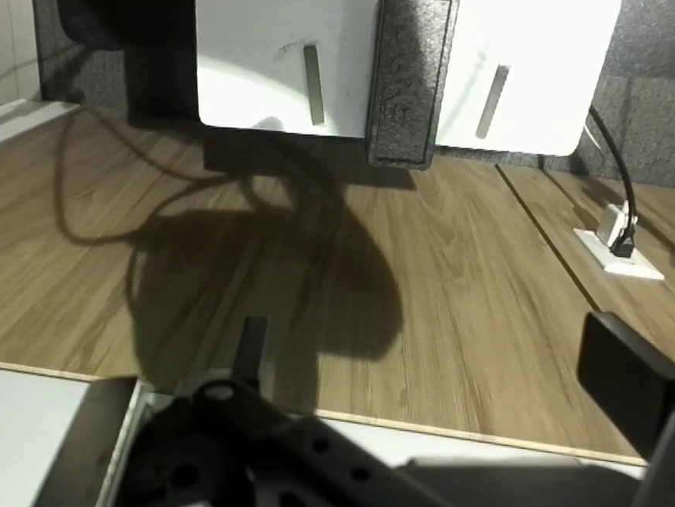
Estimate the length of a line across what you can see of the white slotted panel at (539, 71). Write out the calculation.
Physical span ≈ 10.6 cm
Edge pixels: (449, 59), (598, 79)
Span in the image = √((598 - 449)² + (79 - 59)²) = 150 px
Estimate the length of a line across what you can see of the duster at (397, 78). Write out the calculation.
Physical span ≈ 5.3 cm
Edge pixels: (372, 76), (444, 83)
Span in the image = √((444 - 372)² + (83 - 76)²) = 72 px
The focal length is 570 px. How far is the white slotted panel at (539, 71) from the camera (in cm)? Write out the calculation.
Depth = focal length × physical span / span in the image = 570 × 10.6 / 150 = 40.3 cm
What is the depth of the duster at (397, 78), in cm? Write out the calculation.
Depth = focal length × physical span / span in the image = 570 × 5.3 / 72 = 42.0 cm
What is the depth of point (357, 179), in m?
1.024
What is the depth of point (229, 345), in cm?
53.7
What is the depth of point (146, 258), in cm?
67.3
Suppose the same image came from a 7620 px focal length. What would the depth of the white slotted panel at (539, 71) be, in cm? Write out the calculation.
Depth = focal length × physical span / span in the image = 7620 × 10.6 / 150 = 538.5 cm
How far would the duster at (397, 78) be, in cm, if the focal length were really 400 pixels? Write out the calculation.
Depth = focal length × physical span / span in the image = 400 × 5.3 / 72 = 29.4 cm
